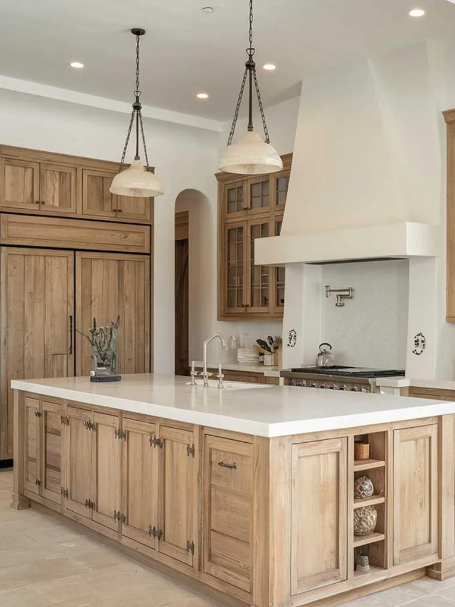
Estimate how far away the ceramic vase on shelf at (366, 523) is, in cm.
353.7
